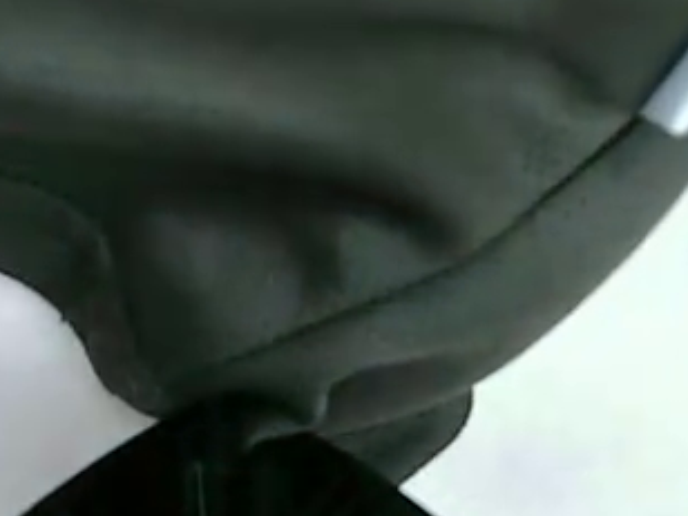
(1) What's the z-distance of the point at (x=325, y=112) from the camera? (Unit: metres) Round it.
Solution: 0.13 metres
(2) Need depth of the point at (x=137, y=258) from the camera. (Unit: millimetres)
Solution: 131 millimetres
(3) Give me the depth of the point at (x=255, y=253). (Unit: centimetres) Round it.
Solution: 13 centimetres
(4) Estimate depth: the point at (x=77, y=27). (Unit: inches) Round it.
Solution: 5 inches
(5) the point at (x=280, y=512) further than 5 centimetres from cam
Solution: yes
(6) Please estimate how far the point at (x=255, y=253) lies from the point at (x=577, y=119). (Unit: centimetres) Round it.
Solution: 4 centimetres
